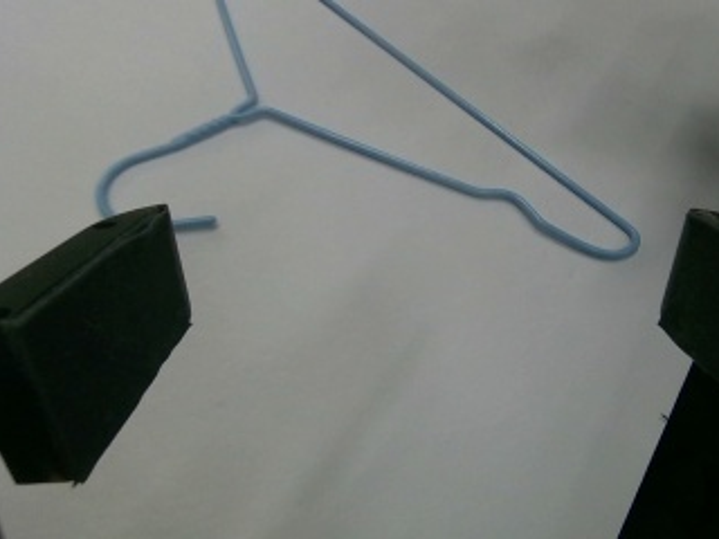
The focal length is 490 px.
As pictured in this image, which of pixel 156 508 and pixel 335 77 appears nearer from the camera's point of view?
pixel 156 508

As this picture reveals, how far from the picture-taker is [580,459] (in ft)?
0.623

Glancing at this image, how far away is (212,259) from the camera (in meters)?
0.226

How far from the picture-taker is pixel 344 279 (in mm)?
226

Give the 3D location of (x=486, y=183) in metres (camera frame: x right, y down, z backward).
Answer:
(0.070, -0.048, -0.265)

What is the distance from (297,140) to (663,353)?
21.5 centimetres

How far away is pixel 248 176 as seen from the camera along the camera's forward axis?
0.253m

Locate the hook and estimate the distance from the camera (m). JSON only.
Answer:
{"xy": [135, 158], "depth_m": 0.252}

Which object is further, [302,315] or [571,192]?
[571,192]

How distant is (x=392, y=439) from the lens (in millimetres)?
189

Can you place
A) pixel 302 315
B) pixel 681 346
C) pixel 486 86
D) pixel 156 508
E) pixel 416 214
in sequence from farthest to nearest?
pixel 486 86 > pixel 416 214 > pixel 302 315 > pixel 156 508 > pixel 681 346

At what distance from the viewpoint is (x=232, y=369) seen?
200mm

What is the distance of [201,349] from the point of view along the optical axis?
0.203m

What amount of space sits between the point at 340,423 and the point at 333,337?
1.43 inches

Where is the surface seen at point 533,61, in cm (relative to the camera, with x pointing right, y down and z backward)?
(12.1, -14.5, -32.9)

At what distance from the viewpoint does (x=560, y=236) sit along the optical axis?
0.247 meters

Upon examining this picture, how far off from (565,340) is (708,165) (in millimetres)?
177

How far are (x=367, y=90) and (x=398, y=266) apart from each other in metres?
0.125
